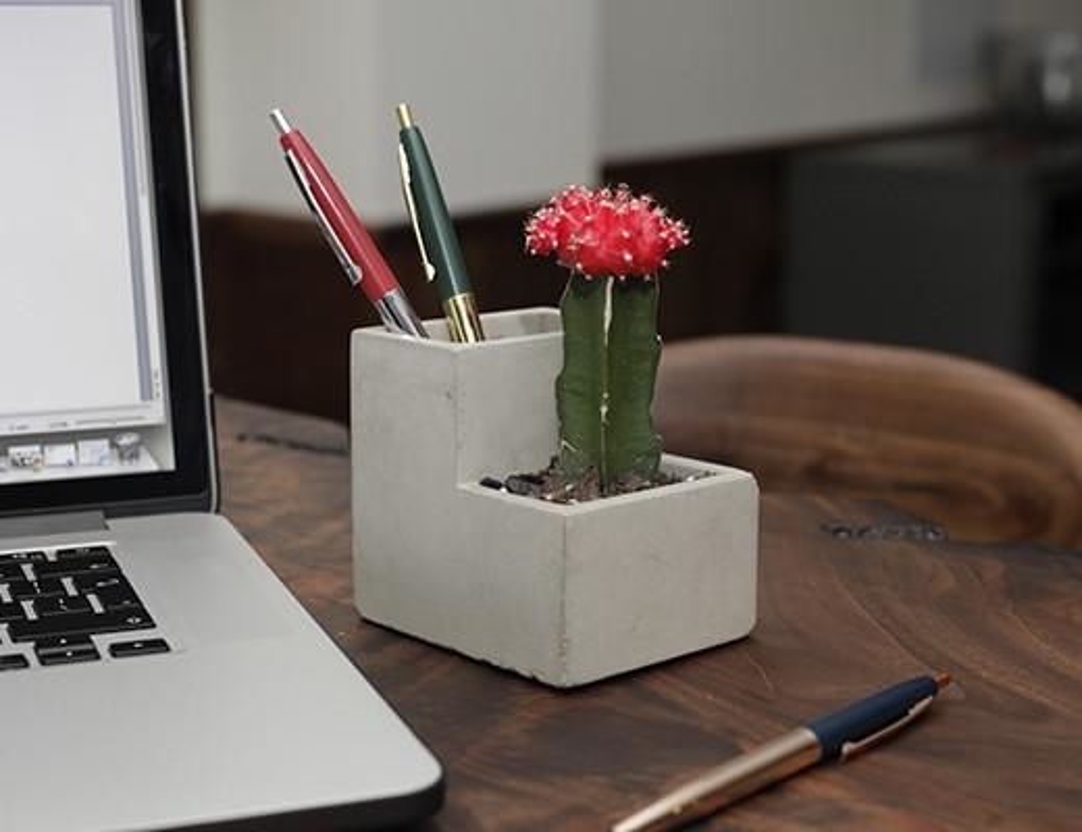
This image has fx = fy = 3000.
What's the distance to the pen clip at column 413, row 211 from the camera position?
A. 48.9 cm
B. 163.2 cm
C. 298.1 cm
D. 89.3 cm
D
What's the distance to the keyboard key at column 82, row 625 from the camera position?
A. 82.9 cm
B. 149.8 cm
A
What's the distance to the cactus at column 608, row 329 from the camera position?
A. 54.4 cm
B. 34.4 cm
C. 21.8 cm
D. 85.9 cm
D
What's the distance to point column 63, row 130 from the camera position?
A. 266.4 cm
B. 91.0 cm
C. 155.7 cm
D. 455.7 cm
B
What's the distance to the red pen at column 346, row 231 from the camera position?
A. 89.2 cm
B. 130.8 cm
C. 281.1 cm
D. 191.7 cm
A
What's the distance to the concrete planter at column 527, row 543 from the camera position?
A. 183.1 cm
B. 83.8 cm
B
